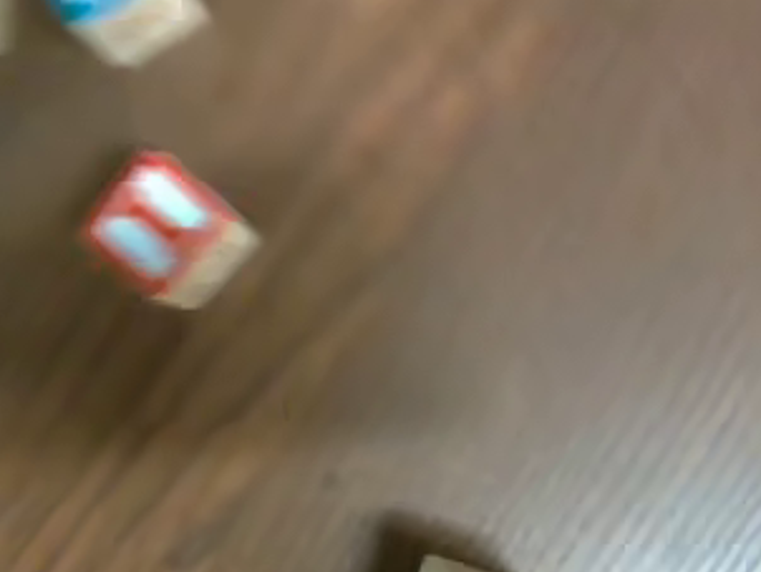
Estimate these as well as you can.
(1) Is the red-faced cube near (170, 233) thinner than 0.07 metres across?
a: Yes
b: No
Solution: a
(2) Would the red-faced cube near (170, 233) need to be nudged right or left to be horizontally centred in the image?
a: left
b: right
Solution: b
